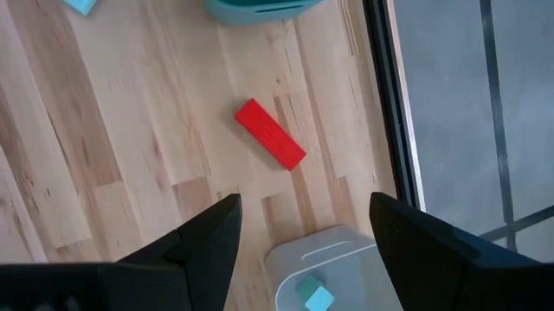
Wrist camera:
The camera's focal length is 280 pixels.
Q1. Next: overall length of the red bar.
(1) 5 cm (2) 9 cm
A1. (2)

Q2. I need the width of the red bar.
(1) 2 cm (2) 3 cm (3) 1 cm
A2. (2)

